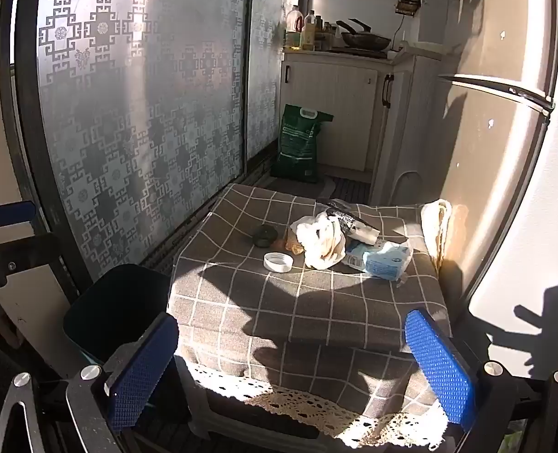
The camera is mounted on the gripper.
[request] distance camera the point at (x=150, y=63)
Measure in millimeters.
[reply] 581
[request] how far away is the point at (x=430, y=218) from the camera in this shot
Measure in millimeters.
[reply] 329
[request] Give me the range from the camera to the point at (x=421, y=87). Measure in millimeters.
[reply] 523
